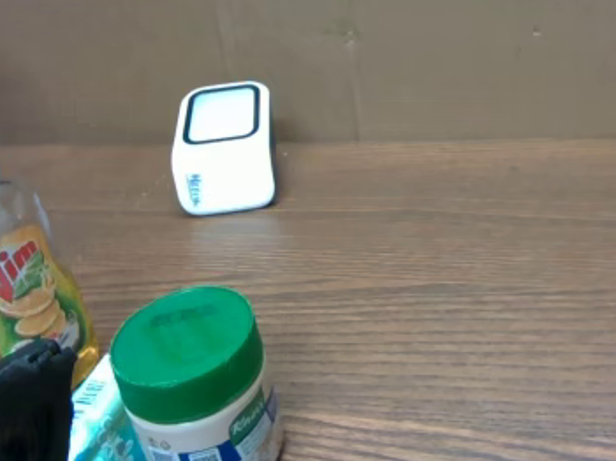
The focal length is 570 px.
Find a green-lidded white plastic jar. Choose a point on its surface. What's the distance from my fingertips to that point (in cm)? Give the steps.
Where the fingertips would meet: pixel (371, 373), depth ≈ 9.5 cm
Green-lidded white plastic jar: pixel (189, 352), depth ≈ 25.1 cm
Ahead = object depth - fingertip depth = 25.1 - 9.5 = 15.6 cm
Right of the fingertips ≈ -8.1 cm
Down from the fingertips ≈ 4.9 cm
Total distance = √(ahead² + right² + down²) = √(15.6² + (-8.1)² + 4.9²) = 18.2 cm
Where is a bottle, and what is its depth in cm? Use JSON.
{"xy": [4, 285], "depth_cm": 30.6}
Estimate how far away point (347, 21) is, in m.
0.60
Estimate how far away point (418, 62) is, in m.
0.61
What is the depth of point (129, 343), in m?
0.26
